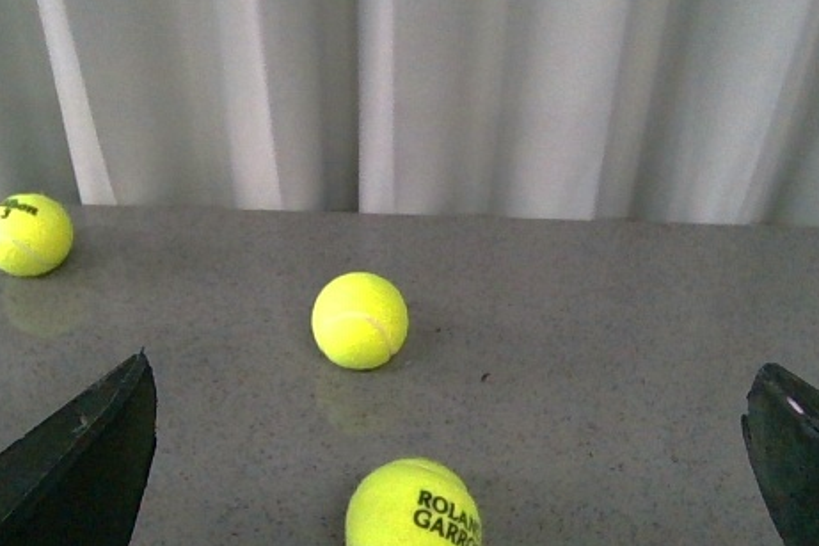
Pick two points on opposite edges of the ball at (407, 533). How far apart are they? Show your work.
Actual size ≈ 6.6 cm
Edges: (345, 533), (482, 533)
Size in the image = 482 - 345 = 137 px
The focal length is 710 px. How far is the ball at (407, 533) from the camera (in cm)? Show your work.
Depth = focal length * actual size / size in the image = 710 * 6.6 / 137 = 34.2 cm
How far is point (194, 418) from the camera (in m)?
0.464
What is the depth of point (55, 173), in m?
0.738
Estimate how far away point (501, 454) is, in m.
0.441
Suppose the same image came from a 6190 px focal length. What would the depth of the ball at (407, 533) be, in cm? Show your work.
Depth = focal length * actual size / size in the image = 6190 * 6.6 / 137 = 298.2 cm
